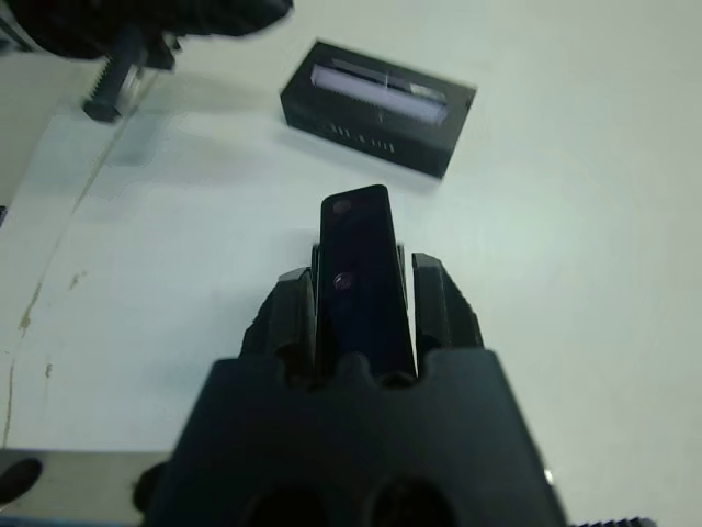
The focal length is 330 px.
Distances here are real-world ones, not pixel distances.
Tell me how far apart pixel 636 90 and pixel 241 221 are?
283 millimetres

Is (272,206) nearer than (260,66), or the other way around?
(272,206)

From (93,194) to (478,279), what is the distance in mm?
234

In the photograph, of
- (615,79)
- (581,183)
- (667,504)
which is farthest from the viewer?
(615,79)

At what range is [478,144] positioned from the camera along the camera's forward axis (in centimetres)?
20.7

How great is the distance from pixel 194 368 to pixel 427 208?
0.502 feet

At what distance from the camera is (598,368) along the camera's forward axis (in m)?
0.162

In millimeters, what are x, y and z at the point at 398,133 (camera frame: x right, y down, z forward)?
(20, -83, 181)

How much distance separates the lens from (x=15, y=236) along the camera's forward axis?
187 mm

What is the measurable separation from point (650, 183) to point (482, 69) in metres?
0.133

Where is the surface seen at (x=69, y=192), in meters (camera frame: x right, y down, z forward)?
(-0.180, -0.055, 0.197)

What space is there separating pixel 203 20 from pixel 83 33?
0.186ft

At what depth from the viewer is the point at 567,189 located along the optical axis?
196mm

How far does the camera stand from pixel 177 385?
0.525ft

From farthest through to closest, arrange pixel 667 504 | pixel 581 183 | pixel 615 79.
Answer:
1. pixel 615 79
2. pixel 581 183
3. pixel 667 504

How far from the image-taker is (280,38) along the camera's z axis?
0.785ft

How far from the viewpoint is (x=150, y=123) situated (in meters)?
0.214

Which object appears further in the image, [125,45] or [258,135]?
[258,135]

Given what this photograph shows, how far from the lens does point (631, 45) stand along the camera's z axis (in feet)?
0.781

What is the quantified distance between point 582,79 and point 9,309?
386 mm

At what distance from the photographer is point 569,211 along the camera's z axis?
19.1 cm

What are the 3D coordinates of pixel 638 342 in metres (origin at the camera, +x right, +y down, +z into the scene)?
(0.143, 0.031, 0.167)

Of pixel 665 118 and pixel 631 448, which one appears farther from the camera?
pixel 665 118
